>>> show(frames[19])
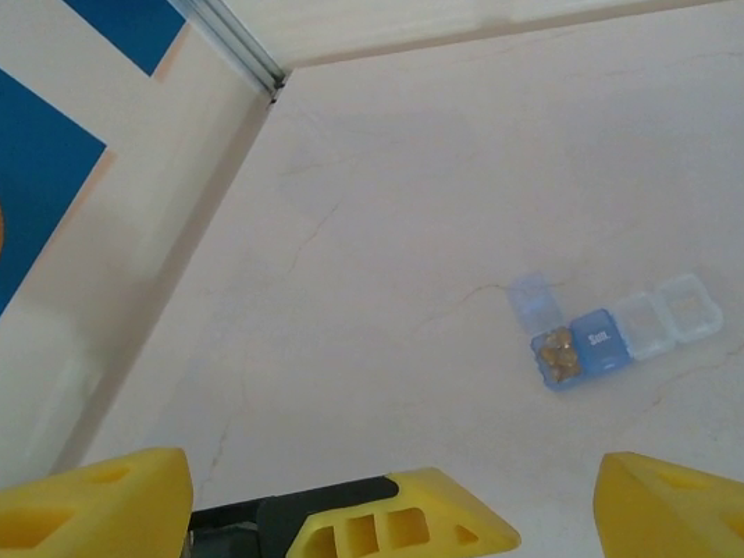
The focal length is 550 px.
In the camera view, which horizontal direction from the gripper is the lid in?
right
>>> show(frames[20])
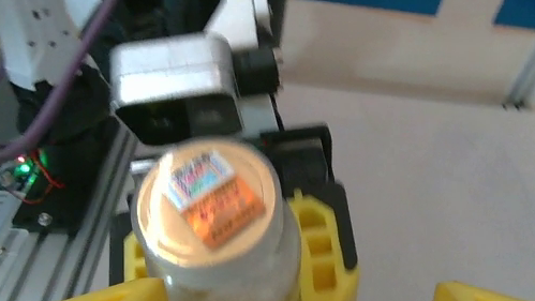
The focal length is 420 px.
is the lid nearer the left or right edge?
left
